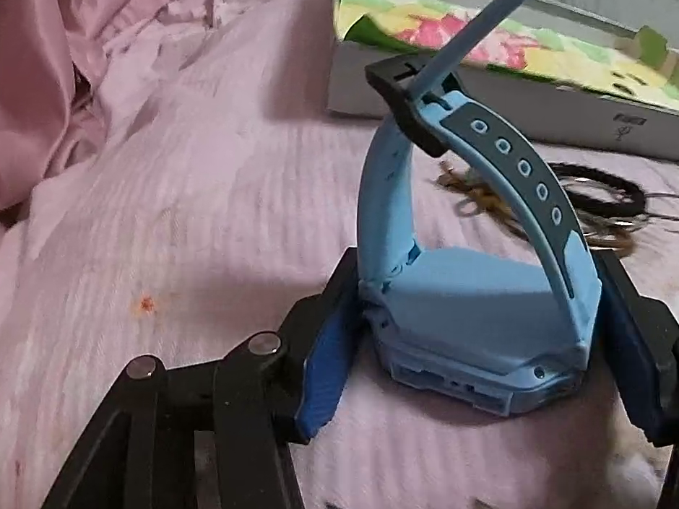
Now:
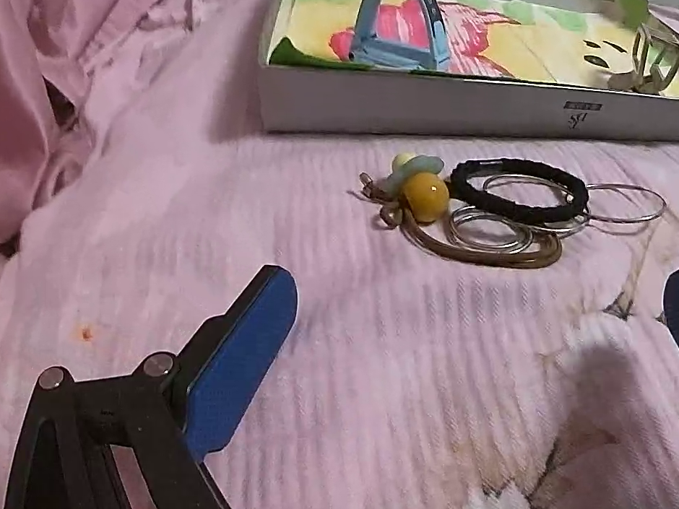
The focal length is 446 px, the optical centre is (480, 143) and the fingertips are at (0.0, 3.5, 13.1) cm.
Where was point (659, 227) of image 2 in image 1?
out of view
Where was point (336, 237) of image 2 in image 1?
[425, 219]
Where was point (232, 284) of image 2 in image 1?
[318, 261]
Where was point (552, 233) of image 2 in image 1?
[622, 227]
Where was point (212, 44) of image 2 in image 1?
[261, 30]
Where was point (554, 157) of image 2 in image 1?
[606, 165]
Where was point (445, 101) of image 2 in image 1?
[513, 102]
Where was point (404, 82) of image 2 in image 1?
[476, 81]
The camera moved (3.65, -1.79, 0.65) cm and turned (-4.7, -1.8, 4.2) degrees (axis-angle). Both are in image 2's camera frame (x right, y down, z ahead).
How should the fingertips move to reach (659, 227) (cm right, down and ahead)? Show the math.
In image 1: out of view, so can't triangulate
Estimated depth ≈ 17.7 cm
Right of the camera ≈ 7.6 cm
Down from the camera ≈ 3.6 cm
Offset = (right, down, depth) − fingertips = (7.6, 3.6, 17.7) − (0.0, 3.5, 13.1) = (7.6, 0.1, 4.6) cm
Would closing now pinch that exact spot? no
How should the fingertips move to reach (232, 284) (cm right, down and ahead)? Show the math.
In image 1: (318, 261)
Lens distortion: too large to triangulate
Estimated depth ≈ 11.6 cm
Right of the camera ≈ -7.6 cm
Down from the camera ≈ 4.3 cm
Offset = (right, down, depth) − fingertips = (-7.6, 4.3, 11.6) − (0.0, 3.5, 13.1) = (-7.6, 0.8, -1.5) cm
Would closing now pinch that exact spot? no
